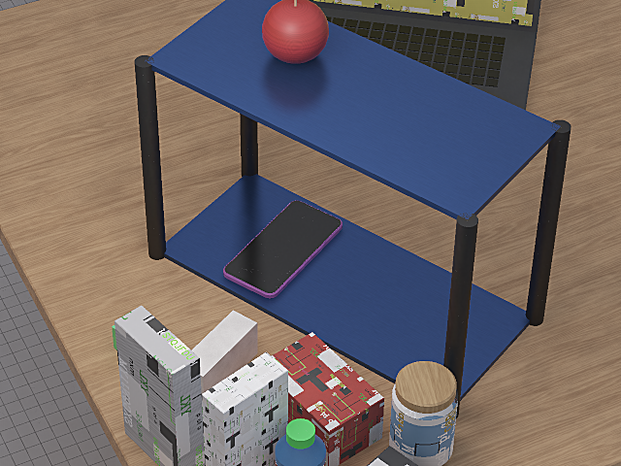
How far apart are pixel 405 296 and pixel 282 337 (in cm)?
15.8

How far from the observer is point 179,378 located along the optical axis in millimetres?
1804

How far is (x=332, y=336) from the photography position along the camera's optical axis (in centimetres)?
207.0

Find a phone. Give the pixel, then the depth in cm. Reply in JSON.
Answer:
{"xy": [282, 249], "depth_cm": 216.4}

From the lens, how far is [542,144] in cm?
187.7

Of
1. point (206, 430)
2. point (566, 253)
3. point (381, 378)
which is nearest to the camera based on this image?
point (206, 430)

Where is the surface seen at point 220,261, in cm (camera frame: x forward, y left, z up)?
(215.9, 10.9, -3.5)

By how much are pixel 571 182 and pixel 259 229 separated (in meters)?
0.41

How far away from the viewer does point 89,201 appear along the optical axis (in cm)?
224.6

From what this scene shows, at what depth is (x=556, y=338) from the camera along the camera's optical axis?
2081 mm

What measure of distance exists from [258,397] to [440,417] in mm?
204

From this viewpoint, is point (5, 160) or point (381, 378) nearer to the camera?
point (381, 378)

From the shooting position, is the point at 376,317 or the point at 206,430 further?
the point at 376,317

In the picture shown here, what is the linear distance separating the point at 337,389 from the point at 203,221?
0.37 meters

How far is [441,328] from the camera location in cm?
208.1

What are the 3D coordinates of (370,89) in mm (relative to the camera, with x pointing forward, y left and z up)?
(1940, -65, 157)

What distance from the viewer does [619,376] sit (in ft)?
6.69

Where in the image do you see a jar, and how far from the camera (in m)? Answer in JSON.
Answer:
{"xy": [424, 413], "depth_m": 1.867}

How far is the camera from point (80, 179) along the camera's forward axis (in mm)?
2277
